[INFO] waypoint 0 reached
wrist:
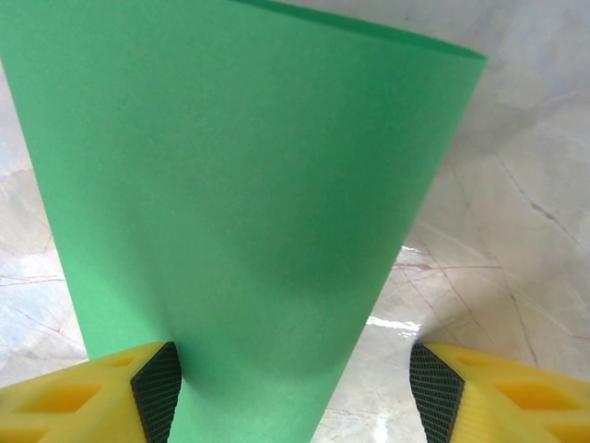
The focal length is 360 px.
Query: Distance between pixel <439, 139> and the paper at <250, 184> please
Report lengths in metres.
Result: 0.04
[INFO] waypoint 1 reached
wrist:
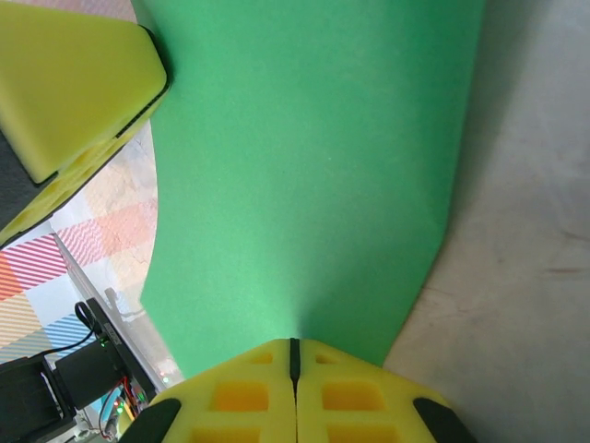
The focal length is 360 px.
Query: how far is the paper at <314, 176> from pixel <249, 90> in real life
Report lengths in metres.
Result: 0.02
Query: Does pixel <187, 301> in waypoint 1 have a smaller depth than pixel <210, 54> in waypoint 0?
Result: Nope.
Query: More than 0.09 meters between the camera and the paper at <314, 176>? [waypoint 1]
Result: Nope.
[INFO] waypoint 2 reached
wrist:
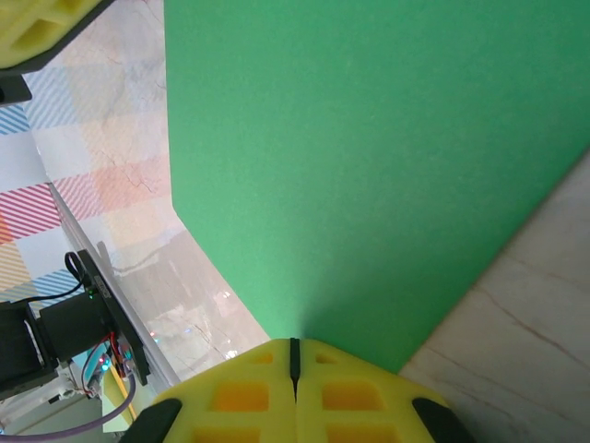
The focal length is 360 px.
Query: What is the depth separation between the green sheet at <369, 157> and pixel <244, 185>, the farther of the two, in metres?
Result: 0.03
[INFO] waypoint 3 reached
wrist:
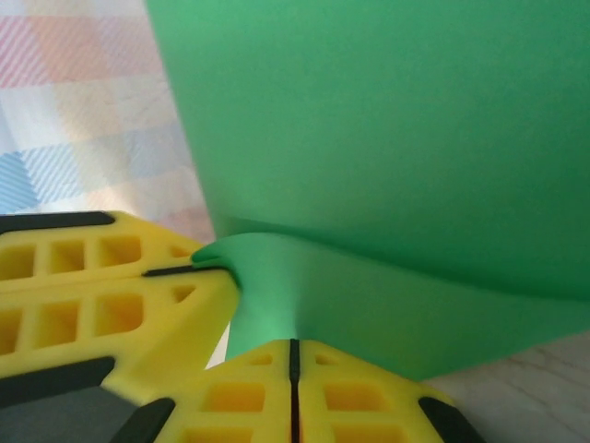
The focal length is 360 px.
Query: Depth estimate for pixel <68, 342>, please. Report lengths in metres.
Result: 0.07
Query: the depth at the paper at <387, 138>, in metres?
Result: 0.05
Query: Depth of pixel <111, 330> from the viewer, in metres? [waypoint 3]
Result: 0.08
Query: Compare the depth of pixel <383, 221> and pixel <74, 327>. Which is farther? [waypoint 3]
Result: pixel <74, 327>
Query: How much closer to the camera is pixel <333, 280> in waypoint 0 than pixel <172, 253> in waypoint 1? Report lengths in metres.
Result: 0.07
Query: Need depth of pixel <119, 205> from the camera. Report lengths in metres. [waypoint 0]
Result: 0.08
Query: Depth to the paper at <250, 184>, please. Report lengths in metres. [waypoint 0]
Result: 0.07
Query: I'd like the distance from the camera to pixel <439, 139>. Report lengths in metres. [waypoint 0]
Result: 0.06
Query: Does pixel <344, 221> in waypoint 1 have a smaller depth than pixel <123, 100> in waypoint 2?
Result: Yep.
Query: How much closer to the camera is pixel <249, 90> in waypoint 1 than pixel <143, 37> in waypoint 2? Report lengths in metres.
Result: 0.04
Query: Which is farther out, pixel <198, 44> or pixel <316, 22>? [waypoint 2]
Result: pixel <198, 44>
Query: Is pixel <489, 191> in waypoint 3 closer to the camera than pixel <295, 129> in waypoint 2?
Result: Yep.
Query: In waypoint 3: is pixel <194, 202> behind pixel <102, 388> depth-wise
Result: Yep.
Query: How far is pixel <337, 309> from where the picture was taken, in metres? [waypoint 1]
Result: 0.08
